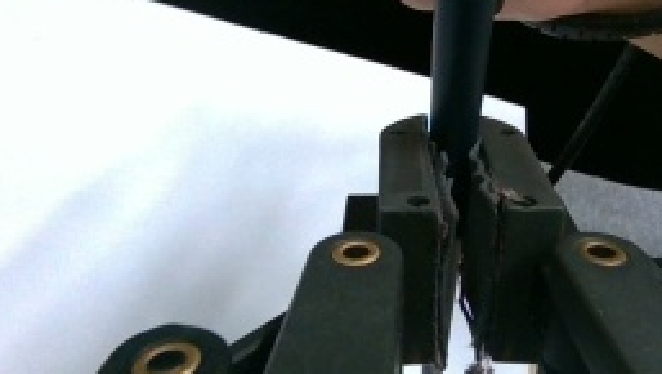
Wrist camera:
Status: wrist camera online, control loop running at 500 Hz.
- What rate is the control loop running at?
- The control loop is running at 500 Hz.
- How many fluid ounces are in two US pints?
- 32 US fluid ounces
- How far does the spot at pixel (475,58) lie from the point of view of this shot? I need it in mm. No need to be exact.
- about 85 mm
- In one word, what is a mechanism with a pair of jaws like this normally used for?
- Gripping
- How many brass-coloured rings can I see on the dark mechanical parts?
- There are three brass-coloured rings in view.
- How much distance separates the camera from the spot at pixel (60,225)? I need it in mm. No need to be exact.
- about 297 mm
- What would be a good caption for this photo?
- A dark blue rod stands between two worn black jaws, with a bright white surface to the left.
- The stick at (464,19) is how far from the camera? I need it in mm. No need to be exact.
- about 81 mm
